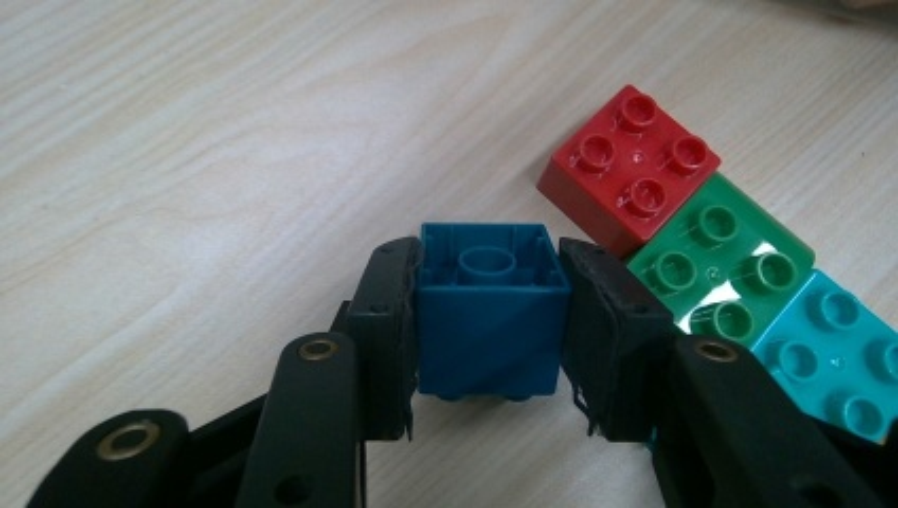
<question>Suppose two grippers wait at opposite side edges of the image. Which one, left or right, has the shorter reach to the teal brick at pixel (837, 352)?</question>
<answer>Right.</answer>
<question>Starting at the teal brick at pixel (837, 352) in the picture, which direction, left or right, leads horizontally to the red brick at pixel (630, 172)?</question>
<answer>Left.</answer>
<question>Counting pixel rows from the top of the image, which of the teal brick at pixel (837, 352) or the red brick at pixel (630, 172) has the higher row index?</question>
<answer>The teal brick.</answer>
<question>Which way, rightward or leftward in the camera's view, must the dark blue brick at pixel (488, 307) be slid to knock into the red brick at pixel (630, 172)?</question>
<answer>Rightward.</answer>
<question>If the image were rotated 180 degrees, which side of the green brick at pixel (723, 263) would the dark blue brick at pixel (488, 307) be on, left or right?</question>
<answer>Right.</answer>
